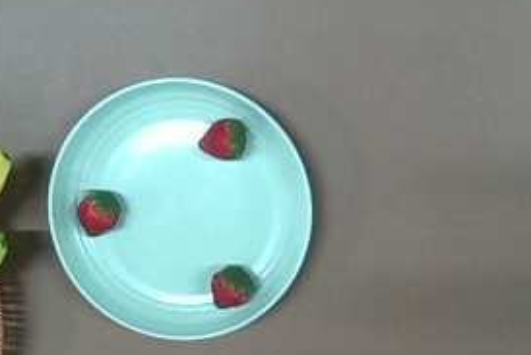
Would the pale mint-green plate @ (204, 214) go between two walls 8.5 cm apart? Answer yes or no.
No

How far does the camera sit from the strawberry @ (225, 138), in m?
0.543 m

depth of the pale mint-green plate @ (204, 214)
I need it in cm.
58.2 cm

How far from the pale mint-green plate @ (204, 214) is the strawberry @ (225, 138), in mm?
69 mm

